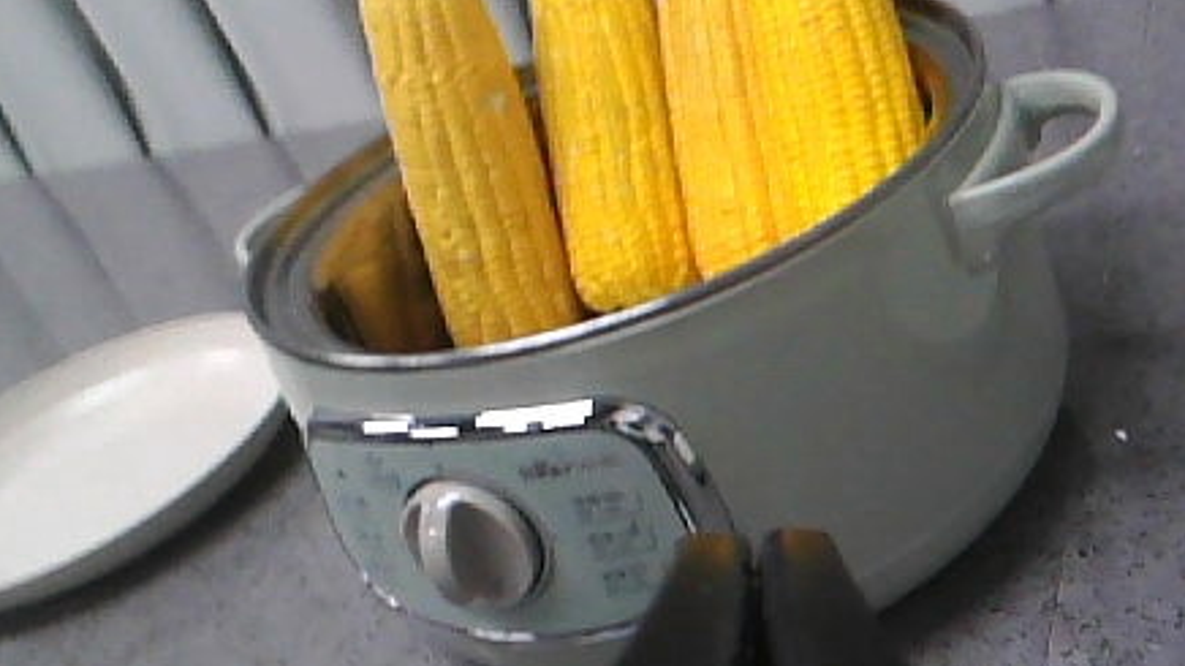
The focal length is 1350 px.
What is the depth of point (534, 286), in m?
0.462
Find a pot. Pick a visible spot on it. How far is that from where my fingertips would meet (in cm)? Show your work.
Where the fingertips would meet: at (752, 633), depth ≈ 12.0 cm
Pot: at (860, 384), depth ≈ 34.3 cm
Ahead = object depth − fingertip depth = 34.3 − 12.0 = 22.3 cm
Right of the fingertips ≈ 2.7 cm
Down from the fingertips ≈ -0.8 cm
Total distance = √(ahead² + right² + down²) = √(22.3² + 2.7² + (-0.8)²) = 22.5 cm
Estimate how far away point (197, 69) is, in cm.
101.6
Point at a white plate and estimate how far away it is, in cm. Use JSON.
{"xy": [93, 458], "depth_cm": 63.8}
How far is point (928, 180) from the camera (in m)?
0.346
